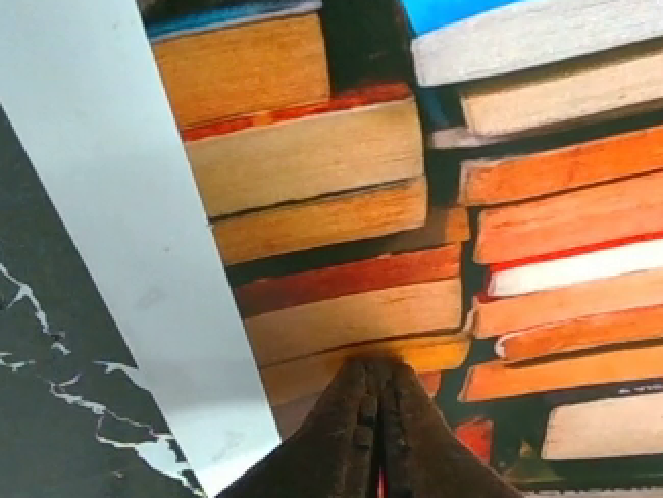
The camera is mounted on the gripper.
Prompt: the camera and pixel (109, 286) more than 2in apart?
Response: yes

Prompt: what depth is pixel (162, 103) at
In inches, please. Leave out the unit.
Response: 3.8

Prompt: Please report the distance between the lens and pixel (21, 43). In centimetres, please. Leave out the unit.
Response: 8.9

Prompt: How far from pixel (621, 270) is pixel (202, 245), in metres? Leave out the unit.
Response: 0.064

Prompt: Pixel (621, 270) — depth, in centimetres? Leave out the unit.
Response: 13.3

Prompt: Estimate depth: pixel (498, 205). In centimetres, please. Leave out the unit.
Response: 12.0

